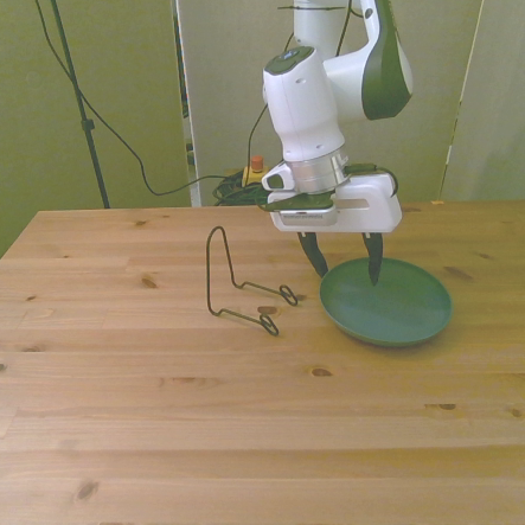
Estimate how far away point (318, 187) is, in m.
0.63
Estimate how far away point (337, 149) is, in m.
0.62
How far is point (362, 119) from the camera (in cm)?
65.6
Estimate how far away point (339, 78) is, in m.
0.63
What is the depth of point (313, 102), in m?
0.58
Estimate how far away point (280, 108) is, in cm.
59.2
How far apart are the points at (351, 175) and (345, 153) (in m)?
0.03
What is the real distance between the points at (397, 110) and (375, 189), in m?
0.12
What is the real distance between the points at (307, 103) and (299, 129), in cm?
3.4
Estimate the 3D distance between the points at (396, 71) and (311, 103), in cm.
12.4
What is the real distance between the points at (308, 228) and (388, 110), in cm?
19.9
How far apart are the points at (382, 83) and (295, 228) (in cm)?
24.0
